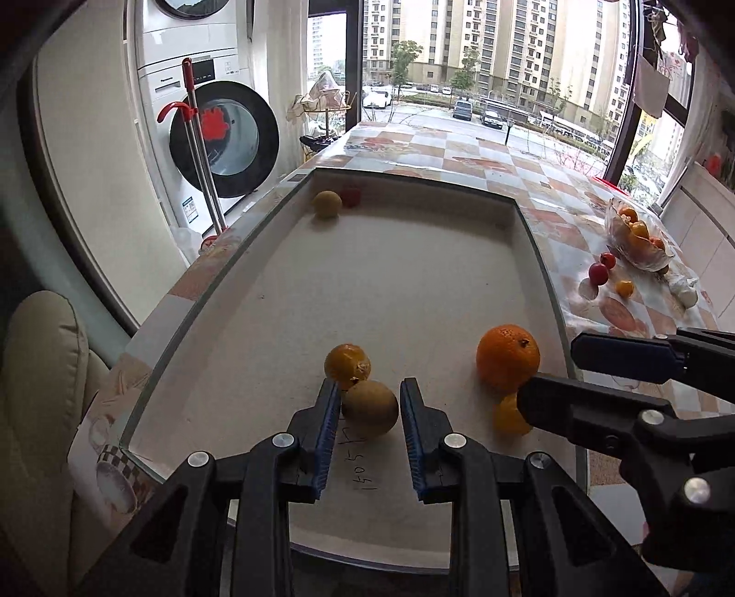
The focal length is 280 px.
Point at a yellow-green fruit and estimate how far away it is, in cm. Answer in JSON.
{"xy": [327, 203], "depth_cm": 24.3}
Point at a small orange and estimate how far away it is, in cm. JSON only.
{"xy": [347, 363], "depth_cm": 12.9}
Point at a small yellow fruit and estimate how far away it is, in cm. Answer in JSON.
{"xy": [508, 416], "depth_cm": 12.4}
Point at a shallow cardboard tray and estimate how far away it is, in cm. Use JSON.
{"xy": [391, 285], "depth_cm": 19.9}
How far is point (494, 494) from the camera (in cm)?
5.5
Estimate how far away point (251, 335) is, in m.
0.166
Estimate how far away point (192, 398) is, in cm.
13.6
